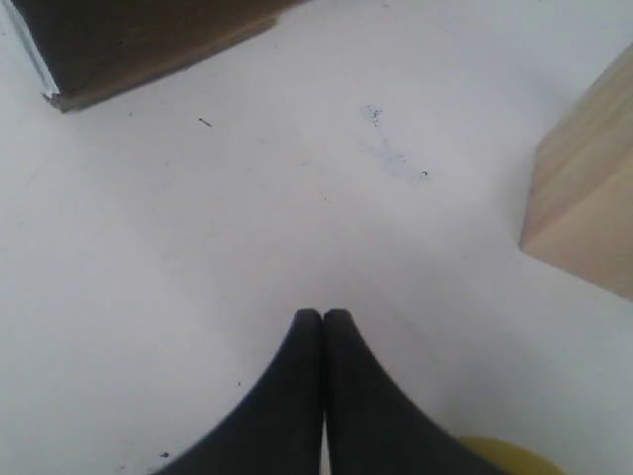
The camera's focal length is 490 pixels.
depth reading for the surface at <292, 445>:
0.065 metres
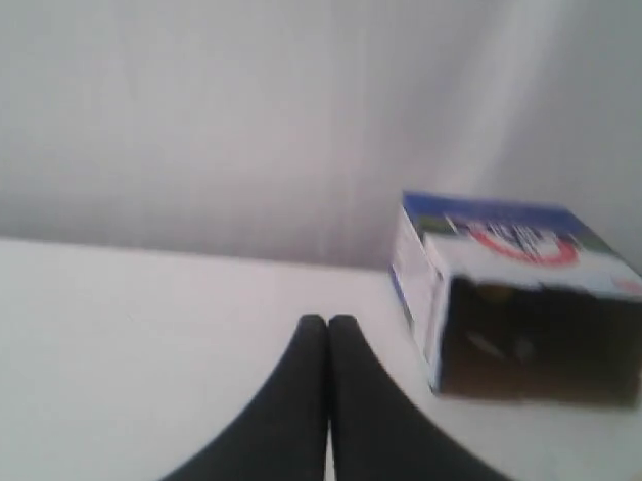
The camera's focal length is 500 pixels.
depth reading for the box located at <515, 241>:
0.594 metres
